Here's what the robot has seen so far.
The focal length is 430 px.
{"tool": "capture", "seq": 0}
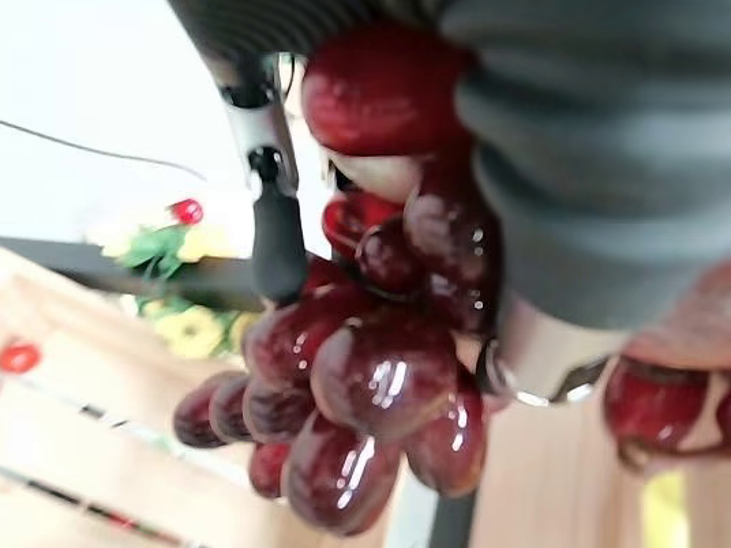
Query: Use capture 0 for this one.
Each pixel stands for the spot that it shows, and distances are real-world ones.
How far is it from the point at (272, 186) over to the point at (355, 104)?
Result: That's roughly 4.8 cm.
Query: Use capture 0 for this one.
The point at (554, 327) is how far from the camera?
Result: I'd estimate 6.3 cm.
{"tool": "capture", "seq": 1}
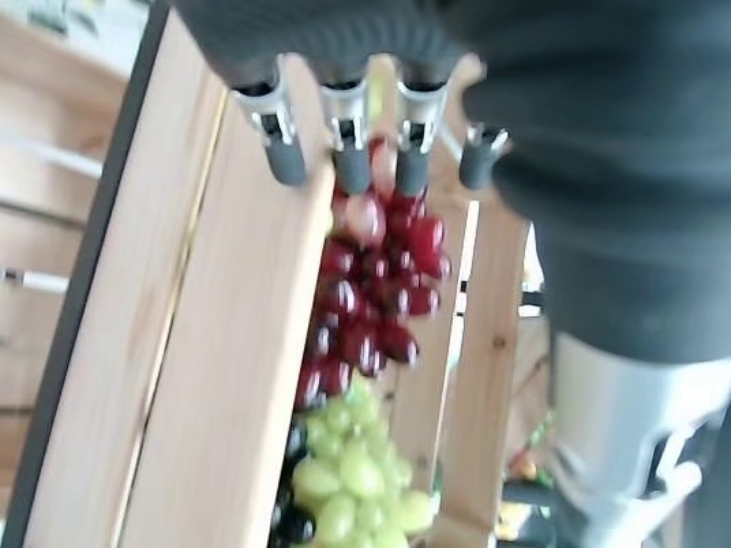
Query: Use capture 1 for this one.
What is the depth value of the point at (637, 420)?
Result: Depth: 8.0 cm.
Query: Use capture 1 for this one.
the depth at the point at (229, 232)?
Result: Somewhere near 16.4 cm.
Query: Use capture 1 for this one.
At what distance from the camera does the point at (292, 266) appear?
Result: It's roughly 14.2 cm from the lens.
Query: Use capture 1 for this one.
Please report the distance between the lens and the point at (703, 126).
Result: I'd say 4.6 cm.
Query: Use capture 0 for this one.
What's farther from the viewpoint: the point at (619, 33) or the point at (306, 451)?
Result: The more distant is the point at (306, 451).
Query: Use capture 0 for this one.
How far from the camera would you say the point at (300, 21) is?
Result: Looks like 7.1 cm.
